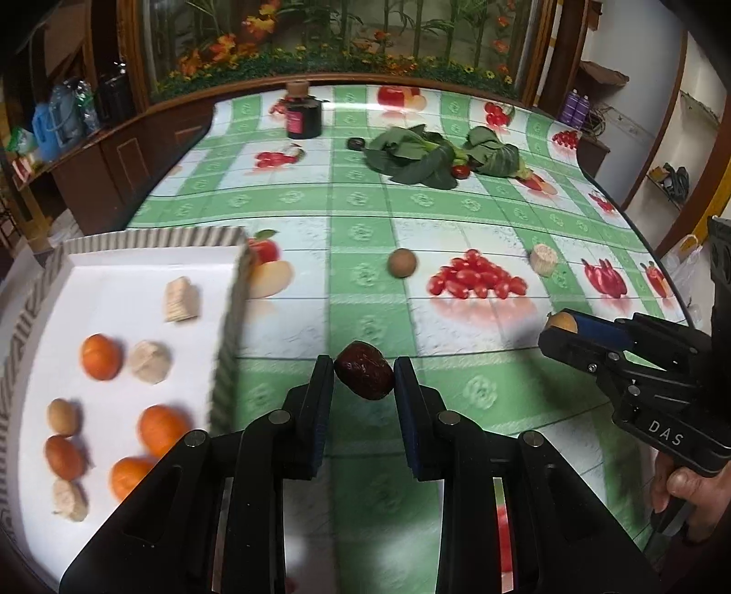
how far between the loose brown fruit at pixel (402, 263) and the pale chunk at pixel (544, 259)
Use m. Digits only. 0.14
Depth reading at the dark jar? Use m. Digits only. 0.34
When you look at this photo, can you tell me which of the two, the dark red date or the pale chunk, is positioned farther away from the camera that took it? pale chunk
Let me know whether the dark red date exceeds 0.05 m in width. no
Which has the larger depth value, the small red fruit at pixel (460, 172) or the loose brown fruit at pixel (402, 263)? small red fruit
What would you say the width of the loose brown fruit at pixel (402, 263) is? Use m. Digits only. 0.02
